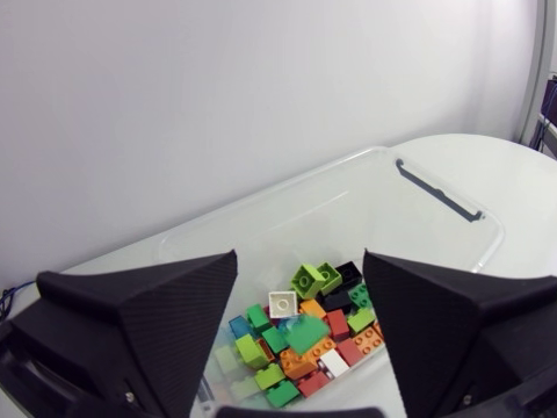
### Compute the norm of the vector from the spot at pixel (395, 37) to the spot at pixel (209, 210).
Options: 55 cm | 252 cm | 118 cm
55 cm

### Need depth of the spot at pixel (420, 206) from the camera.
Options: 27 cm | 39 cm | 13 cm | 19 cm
27 cm

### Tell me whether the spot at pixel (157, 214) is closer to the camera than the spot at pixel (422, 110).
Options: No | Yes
Yes

